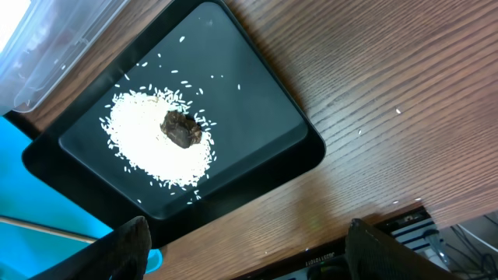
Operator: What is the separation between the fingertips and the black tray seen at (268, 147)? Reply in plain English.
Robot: 0.194 m from the fingertips.
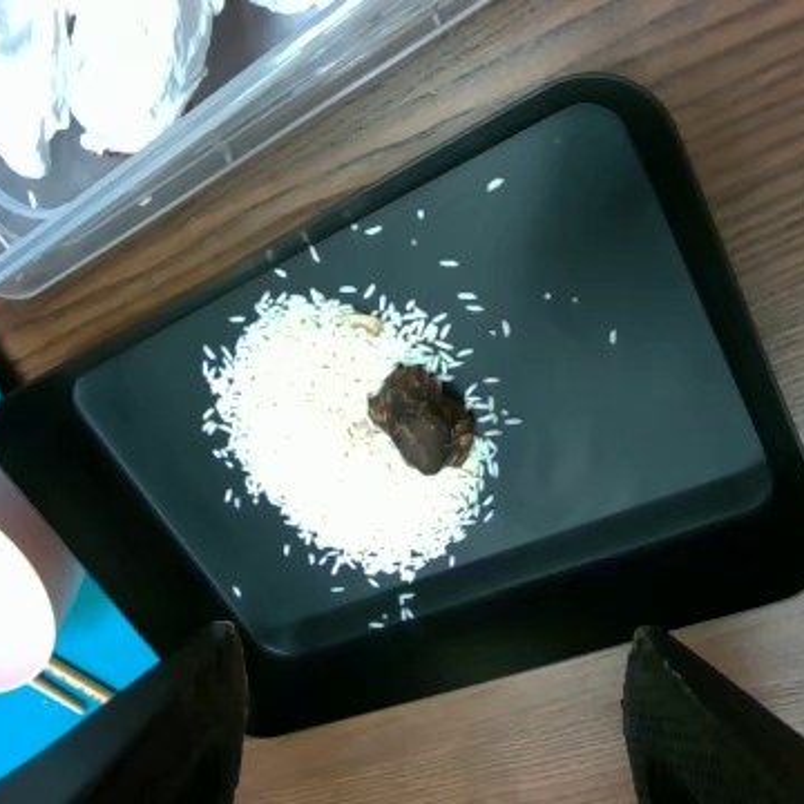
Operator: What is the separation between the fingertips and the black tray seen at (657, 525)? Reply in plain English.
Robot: 0.215 m from the fingertips.
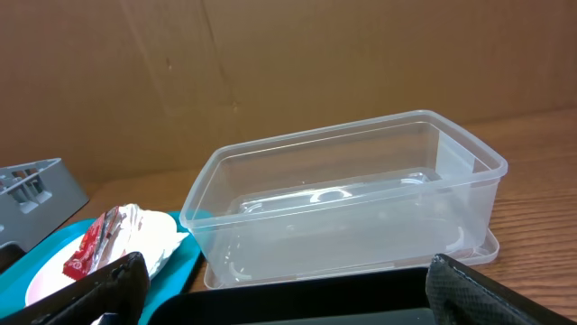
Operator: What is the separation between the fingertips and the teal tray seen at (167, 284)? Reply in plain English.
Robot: 0.314 m from the fingertips.
